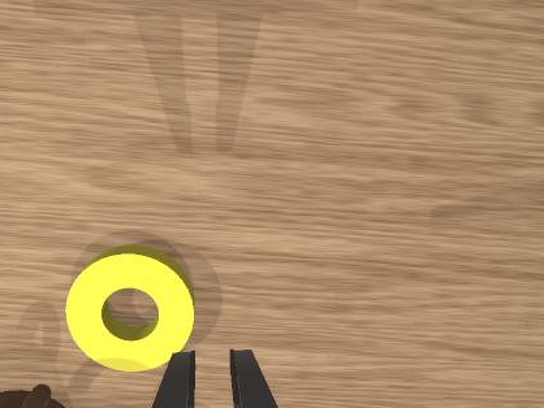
Only counting the approach direction, the roll of tape @ (117, 335) is forward of the fingertip plane by 10.9 cm.
Lining my fingers up with the roll of tape @ (117, 335) takes a sideways move of 5.2 cm to the left.
Seen from the wrist camera, the surface at (154, 190) is offset from the fingertips by 3.0 cm to the left.
